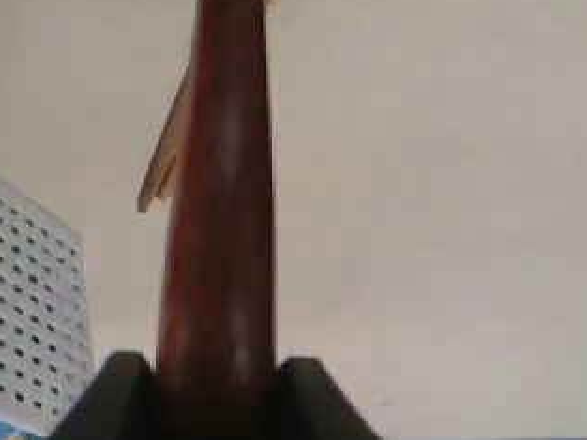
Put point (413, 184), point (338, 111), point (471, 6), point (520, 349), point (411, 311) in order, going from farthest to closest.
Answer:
point (520, 349) > point (411, 311) > point (413, 184) > point (338, 111) > point (471, 6)

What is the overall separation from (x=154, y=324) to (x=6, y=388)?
0.189 m

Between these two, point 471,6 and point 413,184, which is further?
point 413,184

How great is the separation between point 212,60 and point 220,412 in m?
0.042

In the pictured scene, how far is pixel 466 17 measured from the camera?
294mm

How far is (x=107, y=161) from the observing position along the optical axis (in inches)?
13.21

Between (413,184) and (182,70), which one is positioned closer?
(182,70)

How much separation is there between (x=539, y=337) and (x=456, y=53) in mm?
283

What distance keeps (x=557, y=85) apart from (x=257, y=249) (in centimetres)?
24.7

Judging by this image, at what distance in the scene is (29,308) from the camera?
312 millimetres

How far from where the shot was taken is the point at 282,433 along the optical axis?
0.333 feet

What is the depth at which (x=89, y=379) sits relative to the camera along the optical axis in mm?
331

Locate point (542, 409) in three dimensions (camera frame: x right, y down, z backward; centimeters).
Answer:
(17.2, 13.2, -67.7)

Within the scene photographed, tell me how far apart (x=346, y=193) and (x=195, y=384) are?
0.276 meters

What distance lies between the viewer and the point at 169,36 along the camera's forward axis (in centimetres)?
28.1

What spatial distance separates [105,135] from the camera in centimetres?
32.1

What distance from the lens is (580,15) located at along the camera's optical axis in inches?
11.90

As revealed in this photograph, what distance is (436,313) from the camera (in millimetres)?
502

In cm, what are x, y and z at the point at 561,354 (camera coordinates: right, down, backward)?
(15.9, 8.0, -58.1)

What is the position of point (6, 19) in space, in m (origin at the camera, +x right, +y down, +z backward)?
(-0.084, -0.059, -0.264)

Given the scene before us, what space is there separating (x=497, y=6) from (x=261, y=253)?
0.203 meters

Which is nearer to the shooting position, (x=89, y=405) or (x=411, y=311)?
(x=89, y=405)

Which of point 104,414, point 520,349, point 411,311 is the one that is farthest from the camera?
point 520,349
